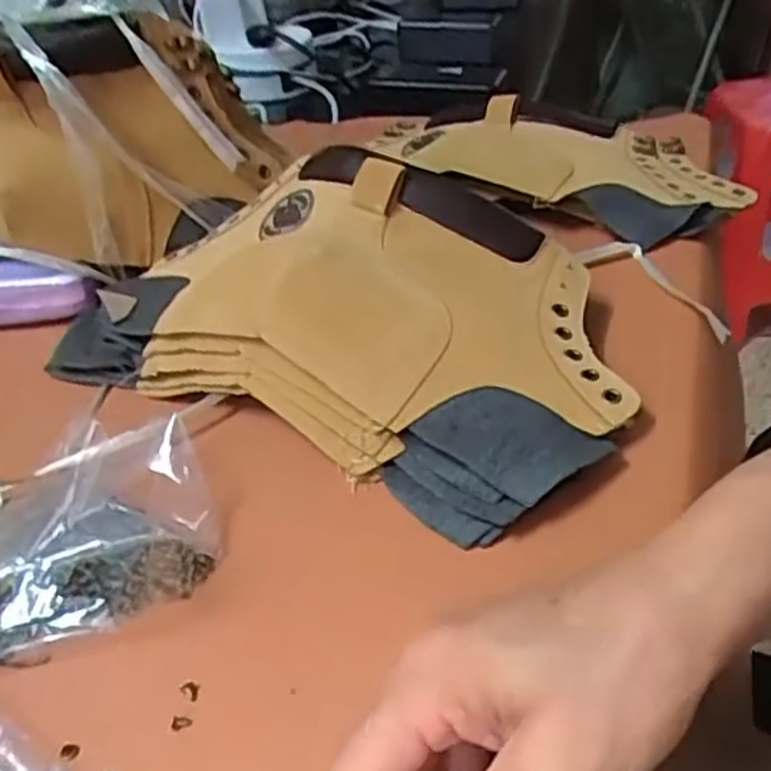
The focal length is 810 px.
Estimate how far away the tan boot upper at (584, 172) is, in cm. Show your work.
Endpoints: (368, 143), (754, 201)
Real size ≈ 28.1 cm
Size in the image = √((754 - 368)² + (201 - 143)²) = 390 px
Distance = focal length × real size / size in the image = 810 × 28.1 / 390 = 58.4 cm
